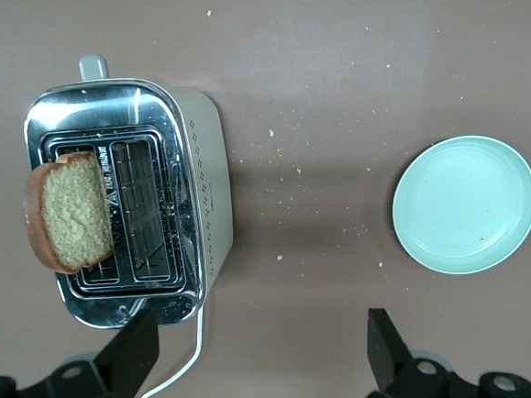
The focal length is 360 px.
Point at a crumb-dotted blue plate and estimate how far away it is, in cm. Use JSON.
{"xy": [465, 200], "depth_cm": 50.4}
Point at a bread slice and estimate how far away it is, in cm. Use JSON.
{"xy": [66, 214], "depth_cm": 31.0}
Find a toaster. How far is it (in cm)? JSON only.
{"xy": [153, 136], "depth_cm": 32.0}
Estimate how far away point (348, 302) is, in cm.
54.7
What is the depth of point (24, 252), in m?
0.55
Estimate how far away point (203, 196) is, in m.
0.36
